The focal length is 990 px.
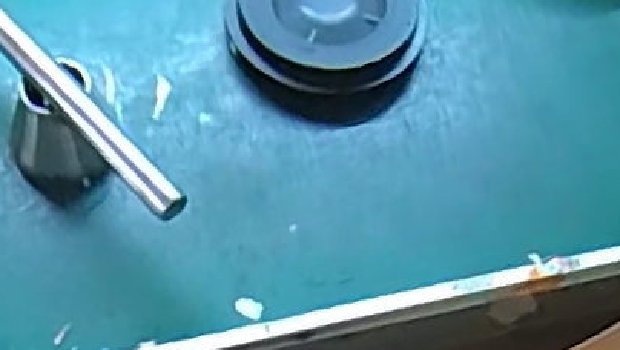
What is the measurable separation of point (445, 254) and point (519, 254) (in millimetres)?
42

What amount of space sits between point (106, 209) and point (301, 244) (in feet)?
0.366

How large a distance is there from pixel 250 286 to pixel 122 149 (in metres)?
0.102

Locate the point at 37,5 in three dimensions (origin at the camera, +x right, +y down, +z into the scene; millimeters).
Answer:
(-172, -107, 630)

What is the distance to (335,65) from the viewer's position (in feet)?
1.967

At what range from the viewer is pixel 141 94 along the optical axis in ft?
1.990

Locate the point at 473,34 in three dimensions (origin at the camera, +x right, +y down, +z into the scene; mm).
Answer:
(105, -90, 653)

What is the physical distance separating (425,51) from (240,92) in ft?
0.395

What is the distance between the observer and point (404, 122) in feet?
2.004

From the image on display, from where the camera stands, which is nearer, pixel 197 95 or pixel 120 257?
pixel 120 257

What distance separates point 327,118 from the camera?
608 millimetres

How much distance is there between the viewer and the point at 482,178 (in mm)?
589

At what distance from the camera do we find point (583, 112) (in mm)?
626

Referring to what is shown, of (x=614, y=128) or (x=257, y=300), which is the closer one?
(x=257, y=300)

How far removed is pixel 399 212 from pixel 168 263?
0.442 feet

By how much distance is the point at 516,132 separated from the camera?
61.3 centimetres

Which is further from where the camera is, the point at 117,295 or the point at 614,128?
the point at 614,128

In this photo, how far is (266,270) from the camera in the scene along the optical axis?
0.546 meters

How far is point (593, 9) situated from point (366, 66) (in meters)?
0.173

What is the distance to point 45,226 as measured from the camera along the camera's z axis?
552 mm

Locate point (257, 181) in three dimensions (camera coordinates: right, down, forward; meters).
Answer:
(-0.031, 0.004, 0.576)
